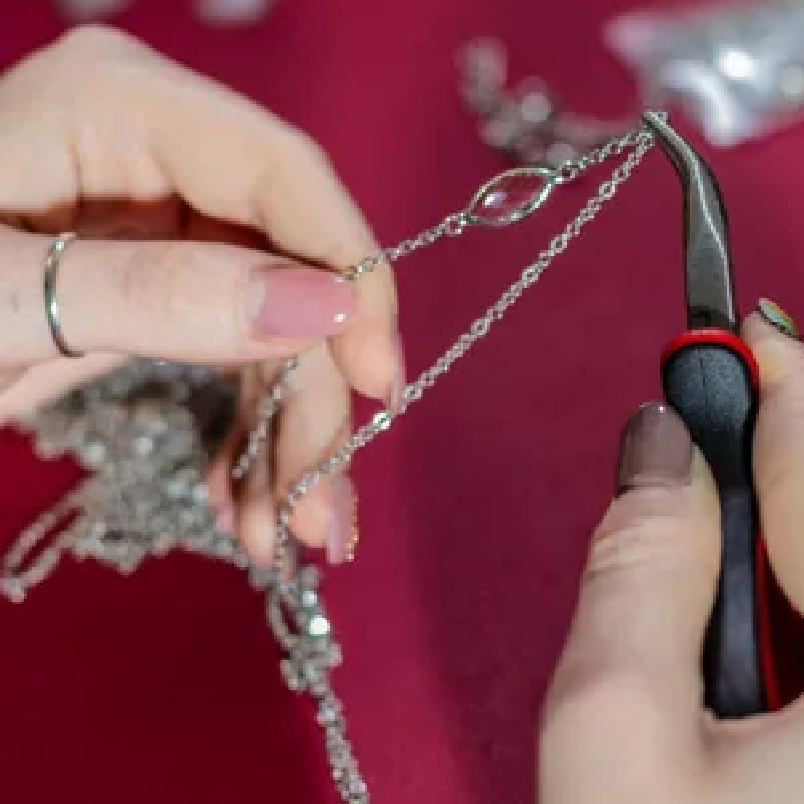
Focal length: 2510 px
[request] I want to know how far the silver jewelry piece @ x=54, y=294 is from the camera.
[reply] approx. 40.6 cm
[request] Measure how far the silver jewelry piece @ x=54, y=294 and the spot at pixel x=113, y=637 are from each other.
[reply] approx. 6.6 cm
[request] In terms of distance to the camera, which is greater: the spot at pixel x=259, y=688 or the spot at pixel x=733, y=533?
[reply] the spot at pixel x=259, y=688
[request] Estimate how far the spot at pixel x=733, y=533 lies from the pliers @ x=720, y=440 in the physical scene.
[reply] approx. 1.6 cm
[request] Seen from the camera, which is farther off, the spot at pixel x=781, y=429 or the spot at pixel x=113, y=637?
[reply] the spot at pixel x=113, y=637
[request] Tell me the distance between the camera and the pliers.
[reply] approx. 37.3 cm
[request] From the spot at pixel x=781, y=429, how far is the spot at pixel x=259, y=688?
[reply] approx. 11.2 cm
